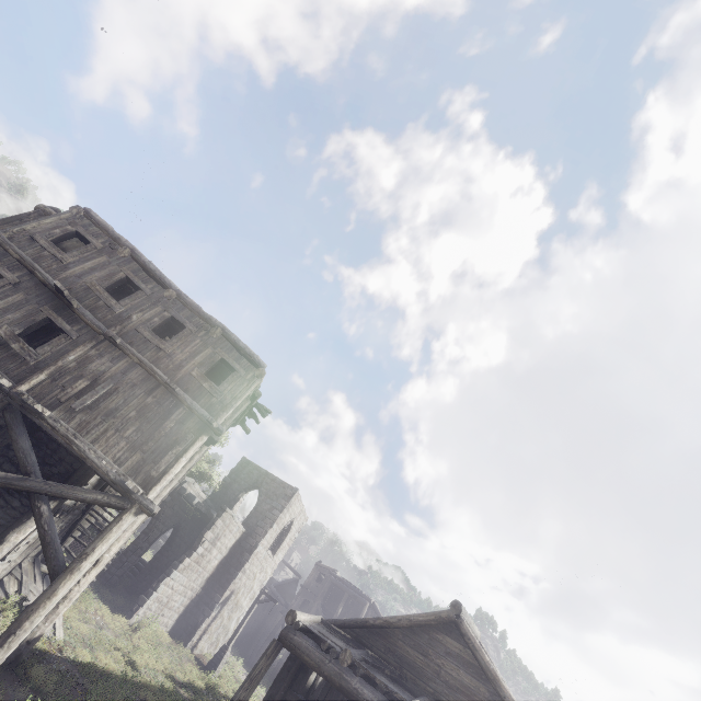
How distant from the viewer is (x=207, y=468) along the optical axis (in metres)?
25.8

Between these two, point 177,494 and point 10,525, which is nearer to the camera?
point 10,525

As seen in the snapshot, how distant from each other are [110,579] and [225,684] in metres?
9.81

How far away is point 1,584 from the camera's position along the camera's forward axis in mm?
11312

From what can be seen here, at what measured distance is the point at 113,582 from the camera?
810 inches

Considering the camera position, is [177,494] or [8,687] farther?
[177,494]

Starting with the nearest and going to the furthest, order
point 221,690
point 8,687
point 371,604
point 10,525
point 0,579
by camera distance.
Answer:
point 8,687, point 10,525, point 0,579, point 221,690, point 371,604

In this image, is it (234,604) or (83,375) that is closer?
(83,375)

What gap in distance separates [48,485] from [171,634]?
1901cm

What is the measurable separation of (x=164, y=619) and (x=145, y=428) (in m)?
17.4

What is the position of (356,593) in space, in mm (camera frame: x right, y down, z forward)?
(656, 26411, 38156)

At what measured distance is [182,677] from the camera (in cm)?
1825

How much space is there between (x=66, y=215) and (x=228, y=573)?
23403 millimetres

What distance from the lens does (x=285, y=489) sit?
28.3 m

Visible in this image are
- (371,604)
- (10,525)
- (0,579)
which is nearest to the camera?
(10,525)

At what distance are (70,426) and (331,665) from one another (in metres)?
10.5

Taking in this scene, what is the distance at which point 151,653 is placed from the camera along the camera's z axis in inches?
709

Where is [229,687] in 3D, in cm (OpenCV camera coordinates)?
(-756, 2105, 2191)

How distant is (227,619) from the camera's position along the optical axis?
2488 centimetres

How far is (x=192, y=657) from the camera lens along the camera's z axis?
2112 centimetres

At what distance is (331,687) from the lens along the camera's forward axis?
39.1 feet

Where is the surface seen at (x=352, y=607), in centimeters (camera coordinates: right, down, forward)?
(17, 2734, 3731)

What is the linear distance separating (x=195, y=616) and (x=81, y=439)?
1938 centimetres
